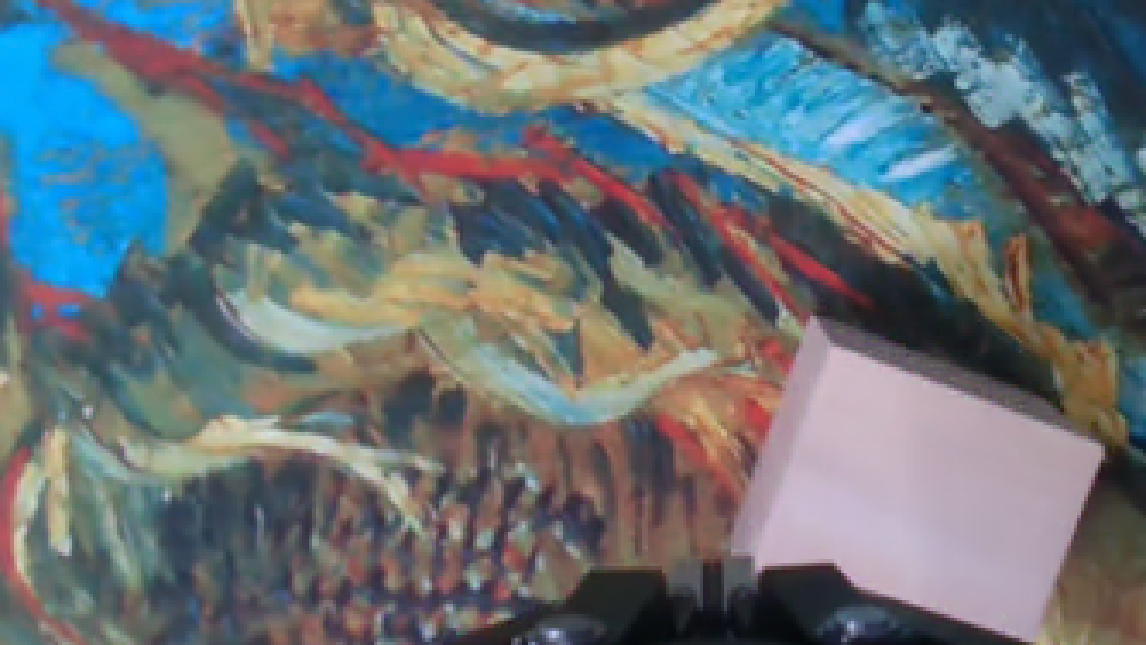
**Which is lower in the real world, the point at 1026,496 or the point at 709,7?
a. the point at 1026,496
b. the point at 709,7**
b

